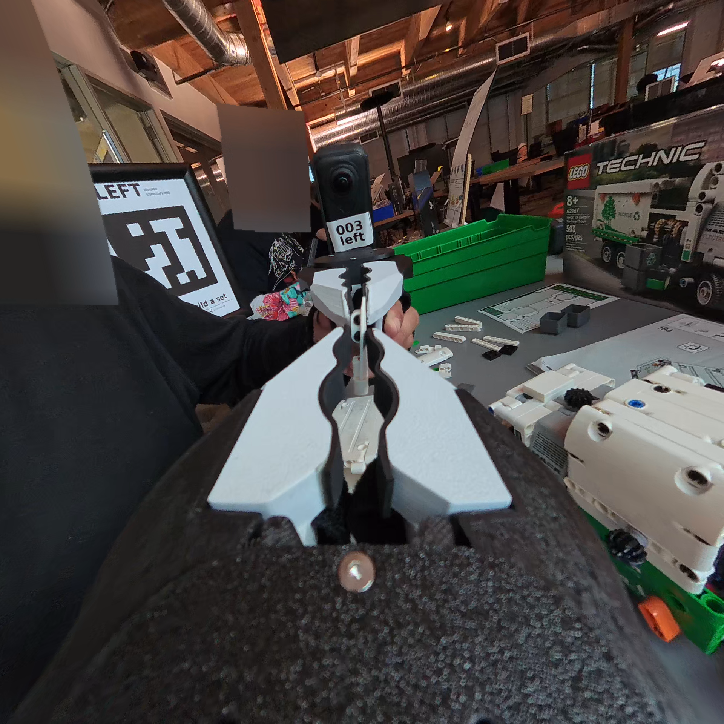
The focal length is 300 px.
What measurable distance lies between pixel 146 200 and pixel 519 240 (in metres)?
0.642

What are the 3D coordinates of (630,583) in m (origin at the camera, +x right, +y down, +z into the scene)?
(0.131, 0.108, 0.148)

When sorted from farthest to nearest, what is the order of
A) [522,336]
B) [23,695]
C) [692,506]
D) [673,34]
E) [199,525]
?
1. [673,34]
2. [522,336]
3. [23,695]
4. [692,506]
5. [199,525]

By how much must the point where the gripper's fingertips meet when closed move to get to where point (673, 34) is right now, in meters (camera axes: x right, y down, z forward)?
(4.795, -5.028, 4.520)

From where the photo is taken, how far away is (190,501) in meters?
0.064

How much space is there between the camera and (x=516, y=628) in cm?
4.3

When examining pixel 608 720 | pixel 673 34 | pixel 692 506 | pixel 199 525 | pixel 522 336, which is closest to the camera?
pixel 608 720

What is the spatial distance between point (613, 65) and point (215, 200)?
6702 mm

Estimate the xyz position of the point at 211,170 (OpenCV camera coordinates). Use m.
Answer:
(-2.214, -2.813, 4.465)

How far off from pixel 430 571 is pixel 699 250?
1.472ft

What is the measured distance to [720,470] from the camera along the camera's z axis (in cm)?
10.5

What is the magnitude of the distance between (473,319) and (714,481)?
0.410m

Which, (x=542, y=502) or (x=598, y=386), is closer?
(x=542, y=502)

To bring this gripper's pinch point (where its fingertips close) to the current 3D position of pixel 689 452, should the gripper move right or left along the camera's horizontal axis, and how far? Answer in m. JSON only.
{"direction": "right", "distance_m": 0.121}

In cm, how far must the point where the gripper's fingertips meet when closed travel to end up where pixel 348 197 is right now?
16.0

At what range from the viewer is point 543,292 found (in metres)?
0.500

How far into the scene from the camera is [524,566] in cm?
5.3

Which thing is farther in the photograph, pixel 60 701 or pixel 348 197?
pixel 348 197

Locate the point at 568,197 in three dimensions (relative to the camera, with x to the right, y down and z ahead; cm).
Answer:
(30.2, -24.1, 44.5)

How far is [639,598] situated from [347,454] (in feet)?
0.697

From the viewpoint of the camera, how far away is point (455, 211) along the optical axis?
1.151 m

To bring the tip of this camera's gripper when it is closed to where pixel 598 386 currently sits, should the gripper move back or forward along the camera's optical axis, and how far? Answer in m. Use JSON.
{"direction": "forward", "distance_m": 0.034}

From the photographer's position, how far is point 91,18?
260.1 cm

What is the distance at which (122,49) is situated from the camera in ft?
9.595

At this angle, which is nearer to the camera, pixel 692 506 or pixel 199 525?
pixel 199 525

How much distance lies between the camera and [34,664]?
17.8cm

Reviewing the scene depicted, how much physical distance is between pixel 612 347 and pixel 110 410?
0.492 metres
